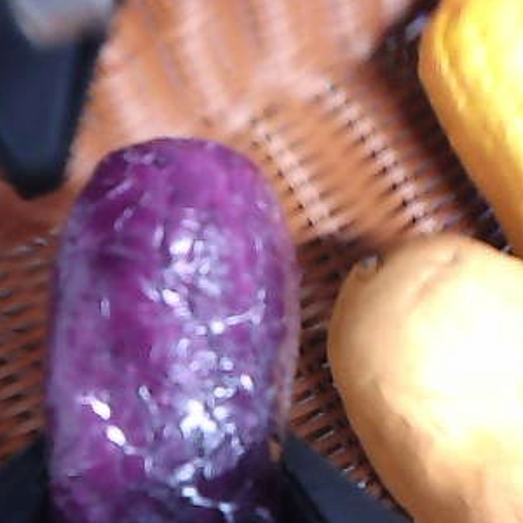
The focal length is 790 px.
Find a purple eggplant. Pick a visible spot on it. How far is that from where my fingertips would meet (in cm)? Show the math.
Where the fingertips would meet: pixel (164, 448), depth: about 13.3 cm
Purple eggplant: pixel (176, 274), depth: about 10.1 cm
Forward = object depth - fingertip depth = 10.1 - 13.3 = -3.2 cm
Right of the fingertips: about 0.2 cm
Down from the fingertips: about -2.9 cm
Straight-line distance = sqrt(forward^2 + right^2 + down^2) = sqrt((-3.2)^2 + 0.2^2 + (-2.9)^2) = 4.3 cm
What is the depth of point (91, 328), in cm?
10.3
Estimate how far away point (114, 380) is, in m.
0.10
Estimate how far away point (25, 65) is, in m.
0.16
